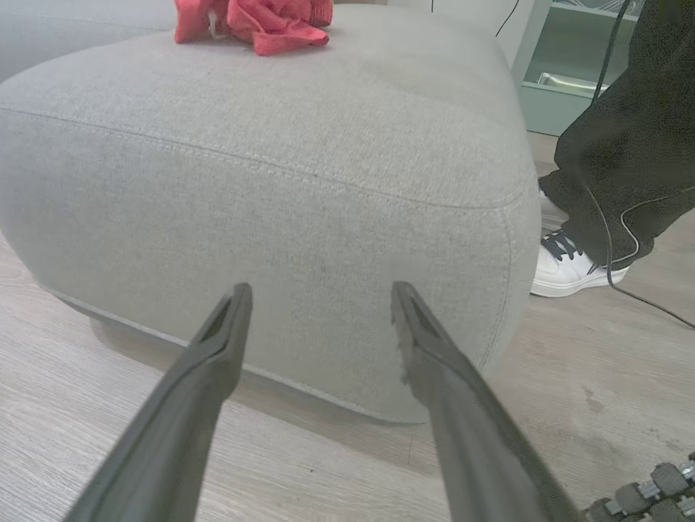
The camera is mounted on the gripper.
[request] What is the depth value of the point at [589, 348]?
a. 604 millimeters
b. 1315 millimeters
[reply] a
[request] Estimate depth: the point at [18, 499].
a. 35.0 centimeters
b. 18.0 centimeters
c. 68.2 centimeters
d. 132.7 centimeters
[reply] a
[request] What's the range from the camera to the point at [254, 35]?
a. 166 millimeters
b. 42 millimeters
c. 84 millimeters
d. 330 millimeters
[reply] d
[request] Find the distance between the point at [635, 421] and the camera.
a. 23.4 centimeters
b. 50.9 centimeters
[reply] b
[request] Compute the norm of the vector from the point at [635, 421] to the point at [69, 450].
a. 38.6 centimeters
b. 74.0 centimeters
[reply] b
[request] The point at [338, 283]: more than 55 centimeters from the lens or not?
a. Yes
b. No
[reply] b
